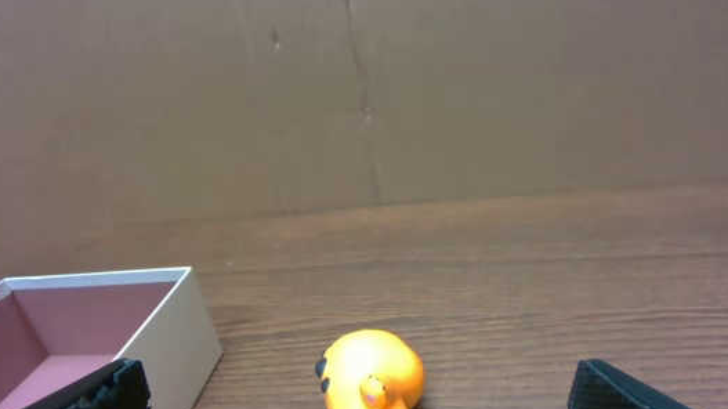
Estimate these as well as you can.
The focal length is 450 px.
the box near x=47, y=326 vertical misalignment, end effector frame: down 0.19 m
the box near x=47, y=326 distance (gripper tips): 0.42 m
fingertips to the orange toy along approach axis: 0.14 m
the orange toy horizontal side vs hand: right
